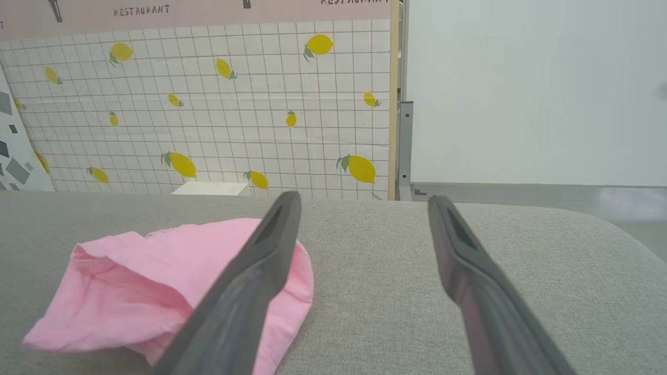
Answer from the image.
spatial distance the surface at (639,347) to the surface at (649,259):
16.1 cm
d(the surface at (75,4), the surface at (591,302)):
130.3 cm
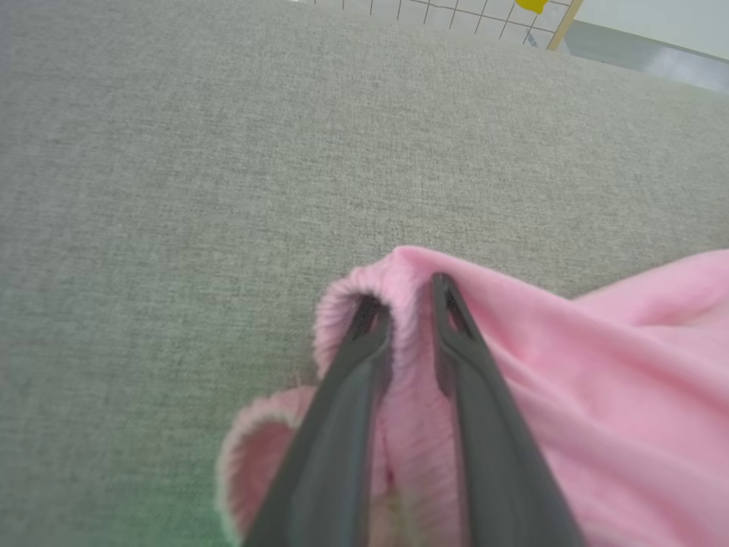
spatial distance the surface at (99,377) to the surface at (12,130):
10.1 cm
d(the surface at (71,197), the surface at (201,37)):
9.8 cm
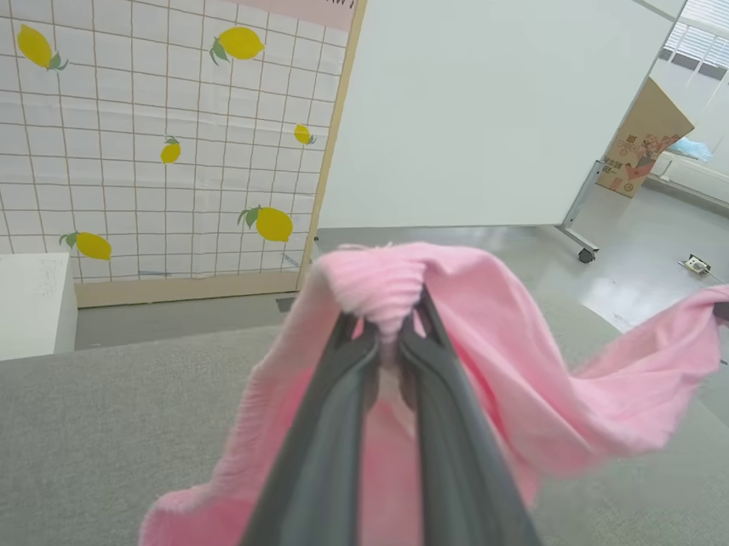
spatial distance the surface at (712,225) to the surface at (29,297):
332.7 cm
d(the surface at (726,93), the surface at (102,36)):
388.8 cm
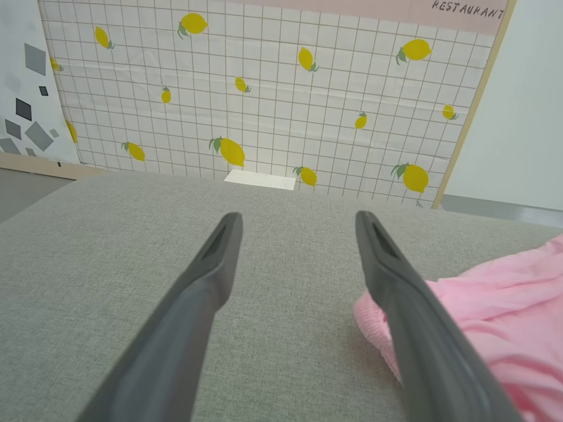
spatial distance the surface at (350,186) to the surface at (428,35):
45.8 cm
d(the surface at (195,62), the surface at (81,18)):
34.4 cm
